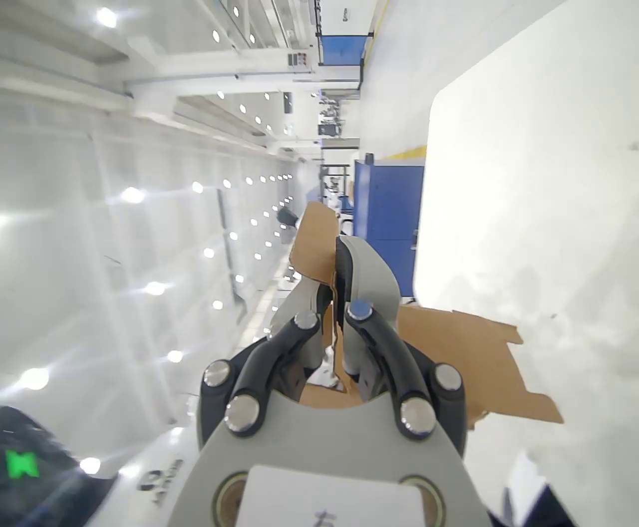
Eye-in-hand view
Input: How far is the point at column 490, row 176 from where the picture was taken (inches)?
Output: 16.4 inches.
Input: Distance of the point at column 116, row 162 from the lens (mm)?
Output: 3203 millimeters.
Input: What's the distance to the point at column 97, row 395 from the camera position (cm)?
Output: 264.1 centimeters.
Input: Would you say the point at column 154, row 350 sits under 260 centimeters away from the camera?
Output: No.
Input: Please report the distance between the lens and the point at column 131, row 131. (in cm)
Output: 346.2 centimeters.
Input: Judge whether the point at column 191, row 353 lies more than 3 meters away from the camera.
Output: Yes.
